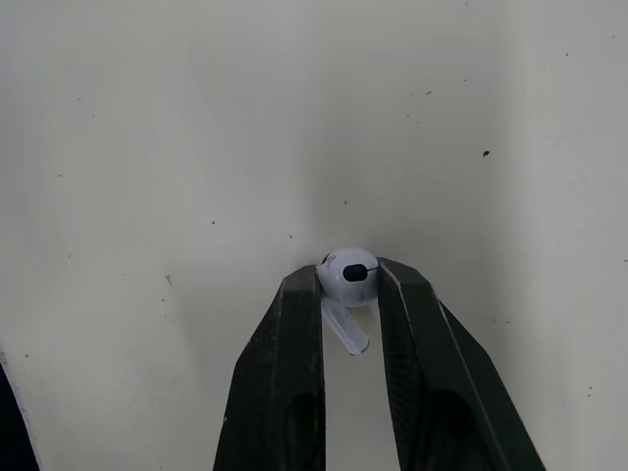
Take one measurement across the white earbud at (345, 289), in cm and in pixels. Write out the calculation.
Physical size ≈ 2.4 cm
Edges: (343, 342), (348, 249)
Size in pixels = sqrt((348 - 343)^2 + (342 - 249)^2) = 93 px
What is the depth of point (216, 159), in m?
0.098
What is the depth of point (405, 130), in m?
0.099
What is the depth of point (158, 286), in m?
0.104
